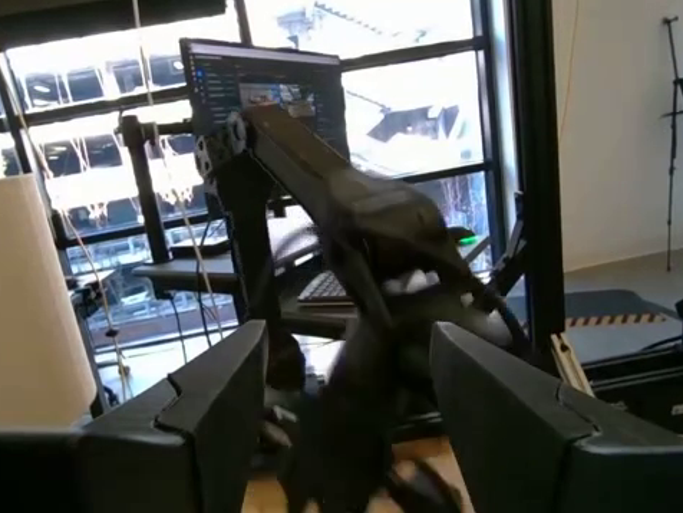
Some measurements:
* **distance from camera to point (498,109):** 339cm
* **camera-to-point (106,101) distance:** 282cm
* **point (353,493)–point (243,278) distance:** 28cm
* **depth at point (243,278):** 52cm
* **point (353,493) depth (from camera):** 30cm
